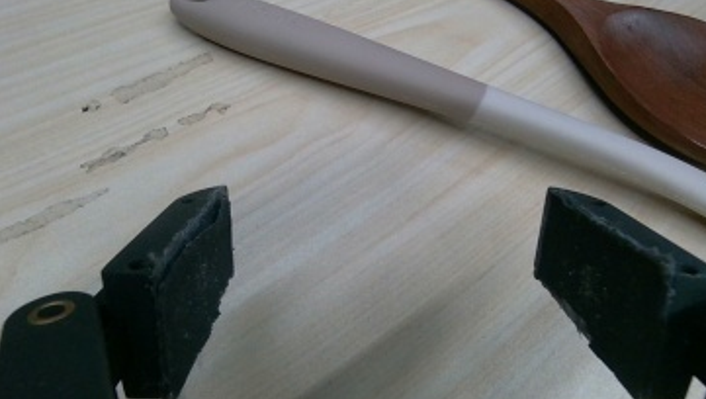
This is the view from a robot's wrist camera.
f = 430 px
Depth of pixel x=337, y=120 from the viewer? About 156mm.
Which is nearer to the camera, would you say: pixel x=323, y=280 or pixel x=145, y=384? Pixel x=145, y=384.
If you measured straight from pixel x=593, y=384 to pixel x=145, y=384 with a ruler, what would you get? About 115mm.
